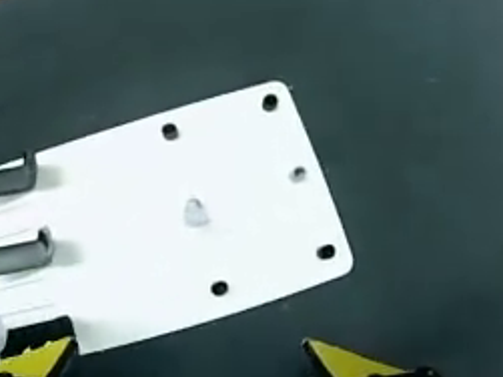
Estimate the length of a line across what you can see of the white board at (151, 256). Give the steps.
Real size ≈ 15.8 cm
Edge pixels: (111, 129), (175, 329)
Size in the image = √((175 - 111)² + (329 - 129)²) = 210 px
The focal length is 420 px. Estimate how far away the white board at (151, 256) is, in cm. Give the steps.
Distance = focal length × real size / size in the image = 420 × 15.8 / 210 = 31.6 cm
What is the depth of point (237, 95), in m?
0.326
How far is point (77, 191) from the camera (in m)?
0.313
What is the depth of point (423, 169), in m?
0.312
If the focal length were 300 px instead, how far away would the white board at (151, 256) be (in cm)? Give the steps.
Distance = focal length × real size / size in the image = 300 × 15.8 / 210 = 22.6 cm
